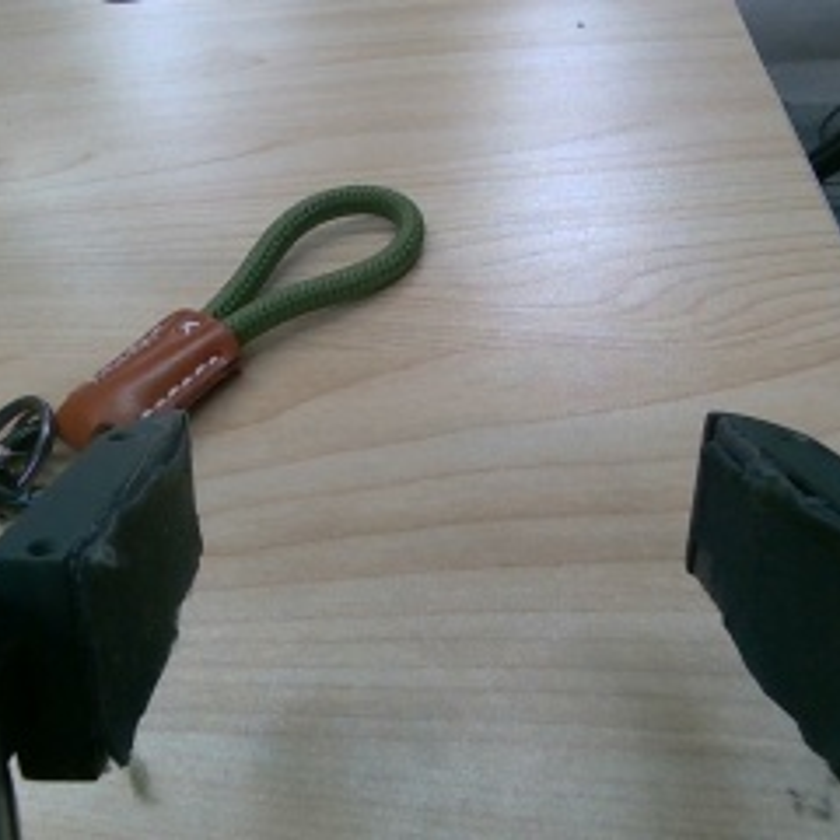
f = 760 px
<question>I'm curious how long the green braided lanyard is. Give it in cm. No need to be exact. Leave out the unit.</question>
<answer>6</answer>
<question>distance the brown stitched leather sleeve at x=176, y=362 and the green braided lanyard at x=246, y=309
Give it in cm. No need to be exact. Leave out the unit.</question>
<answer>2</answer>
